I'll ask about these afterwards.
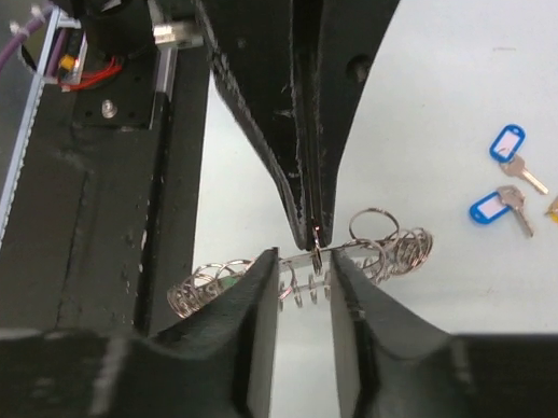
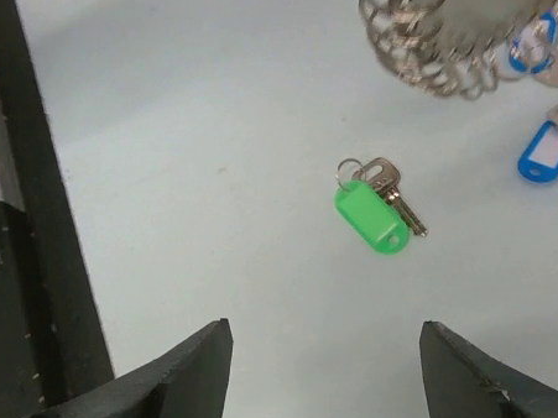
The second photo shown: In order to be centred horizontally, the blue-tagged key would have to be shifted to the left.
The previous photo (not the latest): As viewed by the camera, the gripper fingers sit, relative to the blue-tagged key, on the left.
